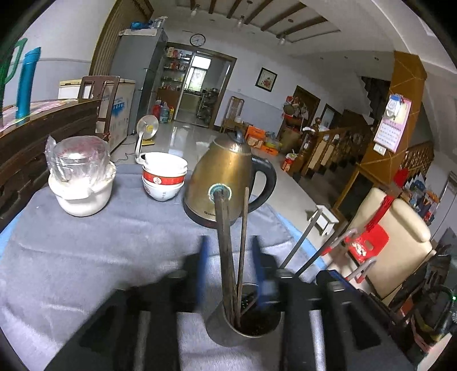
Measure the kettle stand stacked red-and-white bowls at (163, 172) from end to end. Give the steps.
Actual size ≈ 12.7 cm
Edges: (163, 152), (163, 201)
Size in pixels = 201 - 152 = 49 px
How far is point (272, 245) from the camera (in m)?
0.447
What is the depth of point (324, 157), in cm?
292.9
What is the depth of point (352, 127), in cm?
271.1
